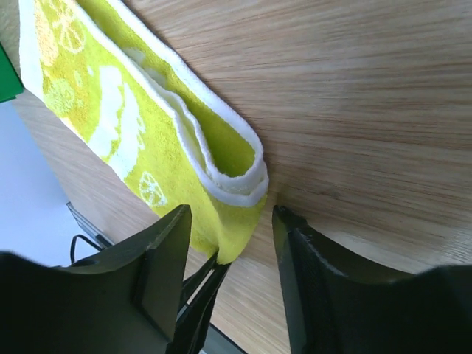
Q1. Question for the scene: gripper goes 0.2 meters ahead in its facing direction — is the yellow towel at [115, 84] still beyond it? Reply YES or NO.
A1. NO

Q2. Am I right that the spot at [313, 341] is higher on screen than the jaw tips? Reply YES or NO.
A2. NO.

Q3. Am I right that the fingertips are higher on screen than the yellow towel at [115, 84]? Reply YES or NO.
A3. NO.

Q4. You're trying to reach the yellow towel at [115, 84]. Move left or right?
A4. Left, as far as I can tell.

